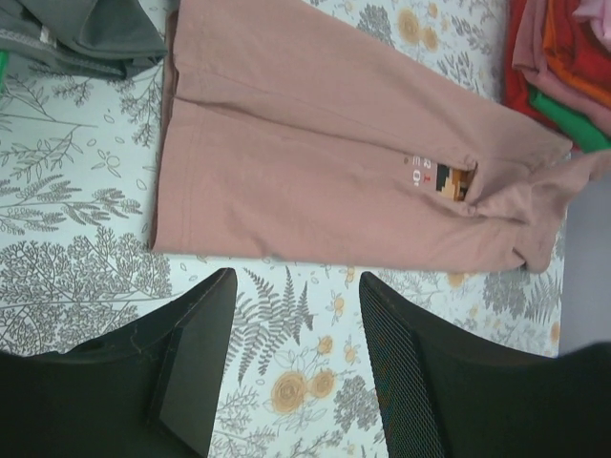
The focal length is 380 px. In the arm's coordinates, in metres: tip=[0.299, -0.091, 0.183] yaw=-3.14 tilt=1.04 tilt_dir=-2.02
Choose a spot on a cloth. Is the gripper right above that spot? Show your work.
Cloth: at (265, 124)
Going straight down, the gripper lands at: (164, 258)
Offset right in the picture ≈ 0.084 m
Offset up in the picture ≈ 0.115 m
Picture right, in the arm's axes = (cos(yaw), sin(yaw)) = (cos(-3.14), sin(-3.14)) = (-1.000, -0.002)
Picture up, in the arm's axes = (-sin(yaw), cos(yaw)) = (0.002, -1.000)
Move = offset right × picture right + offset up × picture up = 0.084 × (-1.000, -0.002) + 0.115 × (0.002, -1.000) = (-0.084, -0.115) m
Target = tip + move = (0.299, -0.091) + (-0.084, -0.115) = (0.215, -0.206) m
Distance to move = √((-0.084)² + (-0.115)²) = 0.142 m
Lined up (within 0.02 m)? 0.142 ≥ 0.02, so no
